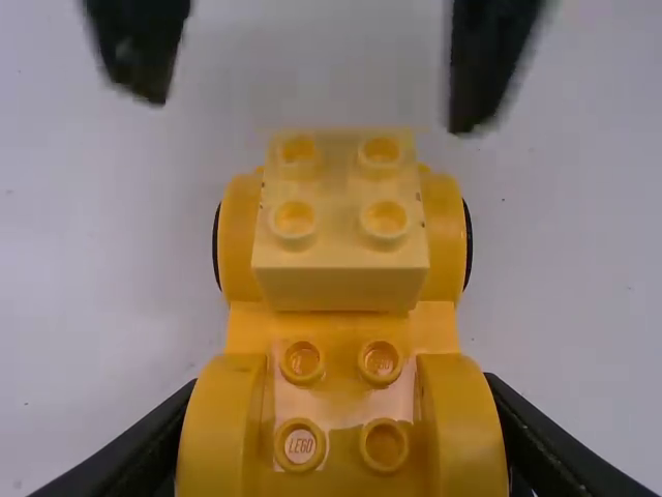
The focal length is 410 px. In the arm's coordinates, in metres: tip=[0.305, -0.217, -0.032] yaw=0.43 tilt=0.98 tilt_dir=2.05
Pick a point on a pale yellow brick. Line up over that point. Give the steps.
Pale yellow brick: at (340, 281)
Where the gripper would land: (342, 399)
Error right in the picture: about 0.003 m
Error up in the picture: about 0.015 m
Picture right, in the arm's axes = (cos(yaw), sin(yaw)) = (cos(0.43), sin(0.43)) = (0.909, 0.417)
Picture up, in the arm's axes = (-sin(yaw), cos(yaw)) = (-0.417, 0.909)
Move = error right * picture right + error up * picture up = 0.003 * (0.909, 0.417) + 0.015 * (-0.417, 0.909) = (-0.004, 0.015) m
New position = tip + move = (0.305, -0.217) + (-0.004, 0.015) = (0.301, -0.202) m
Distance to move = sqrt((-0.004)^2 + 0.015^2) = 0.016 m
Lined up already (within 0.02 m)? 0.016 < 0.02, so yes
